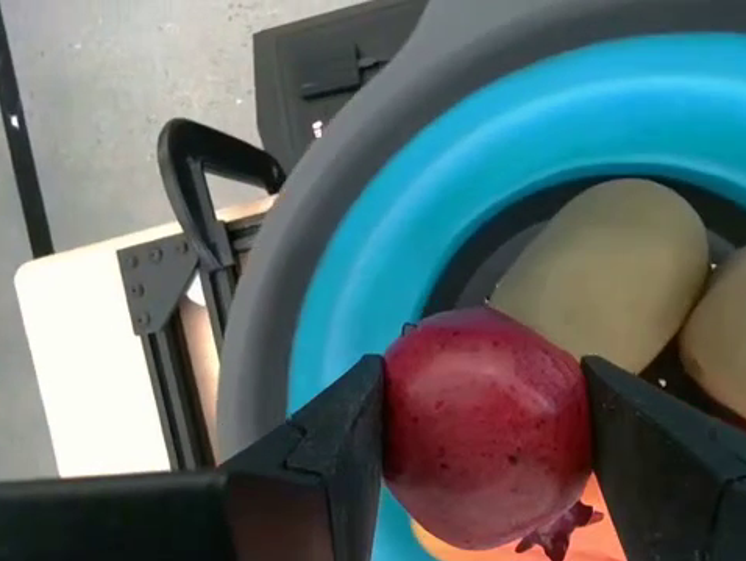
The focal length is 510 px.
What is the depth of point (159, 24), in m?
1.247
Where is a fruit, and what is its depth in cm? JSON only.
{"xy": [600, 286], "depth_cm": 12.8}
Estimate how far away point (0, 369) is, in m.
1.327
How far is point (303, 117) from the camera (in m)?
0.705
